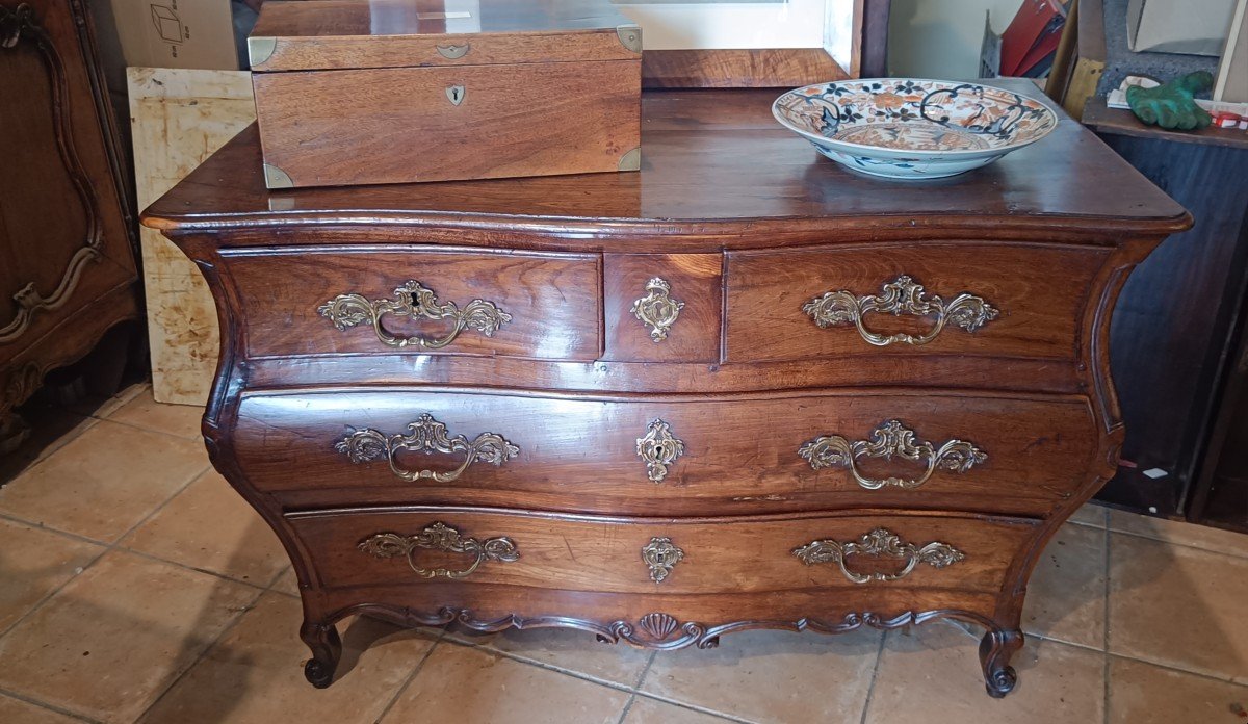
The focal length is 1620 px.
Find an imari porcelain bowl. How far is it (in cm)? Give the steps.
Pixel: (913, 124)
Opposite edges: (776, 119), (1054, 126)
Size in the image = √((1054 - 776)² + (126 - 119)²) = 278 px
Physical size ≈ 34.9 cm
Depth = focal length × physical size / size in the image = 1620 × 34.9 / 278 = 203.4 cm
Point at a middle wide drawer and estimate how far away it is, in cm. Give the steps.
Pixel: (666, 451)
Opposite edges: (235, 445), (1090, 451)
Size in the image = √((1090 - 235)² + (451 - 445)²) = 855 px
Physical size ≈ 104.4 cm
Depth = focal length × physical size / size in the image = 1620 × 104.4 / 855 = 197.8 cm
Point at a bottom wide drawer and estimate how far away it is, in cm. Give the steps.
Pixel: (655, 550)
Opposite edges: (300, 538), (1017, 550)
Size in the image = √((1017 - 300)² + (550 - 538)²) = 717 px
Physical size ≈ 91.8 cm
Depth = focal length × physical size / size in the image = 1620 × 91.8 / 717 = 207.4 cm
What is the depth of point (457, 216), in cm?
182.8
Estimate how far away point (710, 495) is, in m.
2.005
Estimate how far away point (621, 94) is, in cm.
190.6
